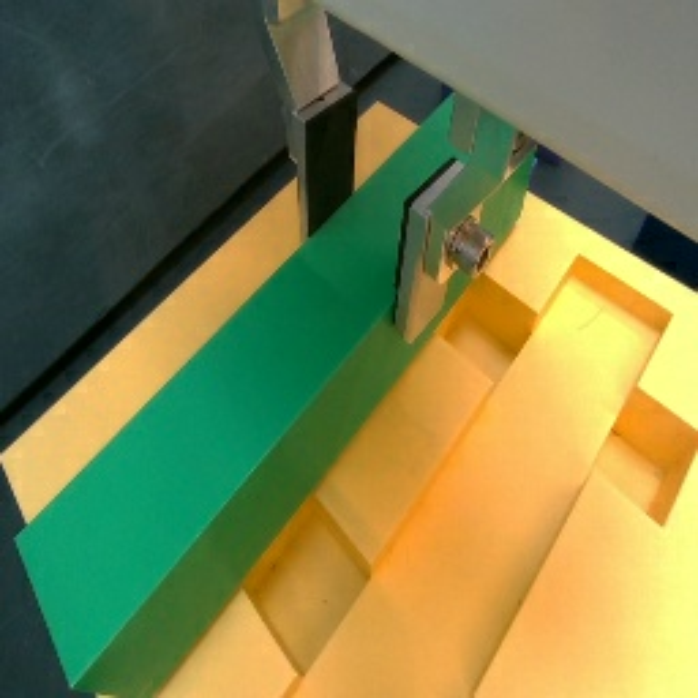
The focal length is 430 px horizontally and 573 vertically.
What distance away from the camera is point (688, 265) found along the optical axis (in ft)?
0.77

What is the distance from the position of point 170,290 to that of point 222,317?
106 mm

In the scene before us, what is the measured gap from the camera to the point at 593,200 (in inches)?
10.83

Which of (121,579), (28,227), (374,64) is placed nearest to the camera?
(121,579)

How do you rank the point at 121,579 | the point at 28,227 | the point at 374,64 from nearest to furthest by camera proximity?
the point at 121,579 < the point at 28,227 < the point at 374,64

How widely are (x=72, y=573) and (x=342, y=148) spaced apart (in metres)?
0.12

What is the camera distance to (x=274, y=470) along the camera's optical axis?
0.392 ft

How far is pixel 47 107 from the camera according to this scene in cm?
24.7

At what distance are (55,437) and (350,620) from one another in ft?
0.43

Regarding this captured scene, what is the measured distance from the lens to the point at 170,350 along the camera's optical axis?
0.612 feet

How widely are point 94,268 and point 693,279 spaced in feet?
1.15

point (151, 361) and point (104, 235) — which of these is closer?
point (151, 361)

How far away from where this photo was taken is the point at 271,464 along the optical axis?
0.382 ft

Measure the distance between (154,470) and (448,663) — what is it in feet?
0.33

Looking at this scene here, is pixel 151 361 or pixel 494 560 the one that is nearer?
pixel 494 560

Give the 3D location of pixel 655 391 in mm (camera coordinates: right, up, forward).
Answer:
(116, -11, 155)

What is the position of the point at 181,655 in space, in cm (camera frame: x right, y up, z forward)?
(-4.8, -6.8, 12.7)

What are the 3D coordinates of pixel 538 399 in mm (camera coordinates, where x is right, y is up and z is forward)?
(79, -14, 169)

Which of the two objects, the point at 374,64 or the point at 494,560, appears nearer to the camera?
the point at 494,560

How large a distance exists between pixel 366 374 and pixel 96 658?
0.295ft

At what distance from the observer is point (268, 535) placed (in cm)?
13.5

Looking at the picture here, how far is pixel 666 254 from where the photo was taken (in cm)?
24.1

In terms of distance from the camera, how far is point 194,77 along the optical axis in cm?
28.5
